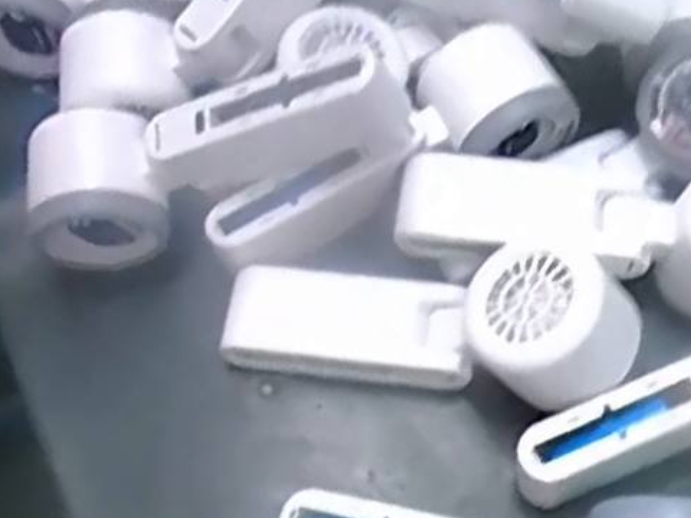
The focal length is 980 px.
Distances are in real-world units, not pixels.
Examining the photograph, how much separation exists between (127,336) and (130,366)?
0.01 m

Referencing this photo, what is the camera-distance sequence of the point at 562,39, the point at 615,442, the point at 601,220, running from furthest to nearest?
the point at 562,39 → the point at 601,220 → the point at 615,442

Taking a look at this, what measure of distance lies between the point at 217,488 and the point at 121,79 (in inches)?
6.76

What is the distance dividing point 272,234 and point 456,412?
0.11m

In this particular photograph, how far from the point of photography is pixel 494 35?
0.42 metres

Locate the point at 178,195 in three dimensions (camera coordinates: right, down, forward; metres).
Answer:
(-0.070, -0.027, 0.419)

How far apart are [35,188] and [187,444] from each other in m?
0.12

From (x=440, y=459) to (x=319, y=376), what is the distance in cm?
6.0

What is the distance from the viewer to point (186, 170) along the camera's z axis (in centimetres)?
40.1

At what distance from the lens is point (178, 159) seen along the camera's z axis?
15.48 inches

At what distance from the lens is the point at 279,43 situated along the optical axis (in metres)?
0.42

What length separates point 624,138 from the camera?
431 millimetres

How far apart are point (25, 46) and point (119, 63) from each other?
7.8 cm

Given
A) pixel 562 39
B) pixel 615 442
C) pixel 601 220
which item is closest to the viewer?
pixel 615 442

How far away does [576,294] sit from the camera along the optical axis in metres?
0.35

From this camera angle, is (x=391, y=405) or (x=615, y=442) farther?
(x=391, y=405)

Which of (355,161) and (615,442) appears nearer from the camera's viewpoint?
(615,442)

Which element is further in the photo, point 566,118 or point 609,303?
point 566,118

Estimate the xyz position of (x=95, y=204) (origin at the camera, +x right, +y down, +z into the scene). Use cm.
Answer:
(-10.0, -2.2, 40.1)

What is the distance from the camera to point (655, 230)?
40.1 centimetres

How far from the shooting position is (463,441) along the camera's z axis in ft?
1.32

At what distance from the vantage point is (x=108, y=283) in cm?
42.5

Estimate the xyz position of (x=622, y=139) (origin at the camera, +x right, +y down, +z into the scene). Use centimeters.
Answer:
(12.3, -5.3, 43.1)
